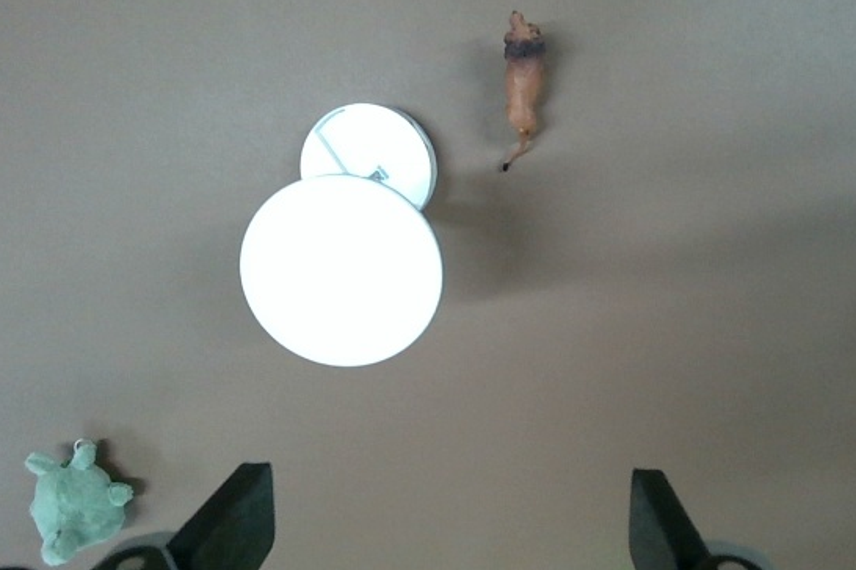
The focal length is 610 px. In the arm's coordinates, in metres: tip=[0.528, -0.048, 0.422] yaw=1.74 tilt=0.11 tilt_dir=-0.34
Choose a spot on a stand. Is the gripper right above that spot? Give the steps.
Stand: pixel (340, 270)
Going straight down, the gripper lands at: (505, 257)
Gap right in the image ≈ -0.087 m
Gap up in the image ≈ 0.030 m (measured in the arm's xy plane; from this camera angle, the point appears below the landing spot)
Image right, in the arm's axes = (cos(yaw), sin(yaw)) = (cos(1.74), sin(1.74)) = (-0.168, 0.986)
Image up, in the arm's axes = (-sin(yaw), cos(yaw)) = (-0.986, -0.168)
Move = gap right * image right + gap up * image up = -0.087 * (-0.168, 0.986) + 0.030 * (-0.986, -0.168) = (-0.015, -0.091) m
New position = tip + move = (0.528, -0.048) + (-0.015, -0.091) = (0.513, -0.139) m
Length of the move = sqrt((-0.015)^2 + (-0.091)^2) = 0.092 m
Lined up (within 0.02 m)? 0.092 >= 0.02, so no
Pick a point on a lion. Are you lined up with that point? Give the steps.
Lion: pixel (524, 80)
Going straight down, the gripper lands at: (505, 257)
Gap right in the image ≈ 0.019 m
Gap up in the image ≈ 0.155 m
Image right, in the arm's axes = (cos(yaw), sin(yaw)) = (cos(1.74), sin(1.74)) = (-0.168, 0.986)
Image up, in the arm's axes = (-sin(yaw), cos(yaw)) = (-0.986, -0.168)
Move = gap right * image right + gap up * image up = 0.019 * (-0.168, 0.986) + 0.155 * (-0.986, -0.168) = (-0.156, -0.007) m
New position = tip + move = (0.528, -0.048) + (-0.156, -0.007) = (0.372, -0.055) m
Length of the move = sqrt((-0.156)^2 + (-0.007)^2) = 0.156 m
Lined up (within 0.02 m)? 0.156 >= 0.02, so no
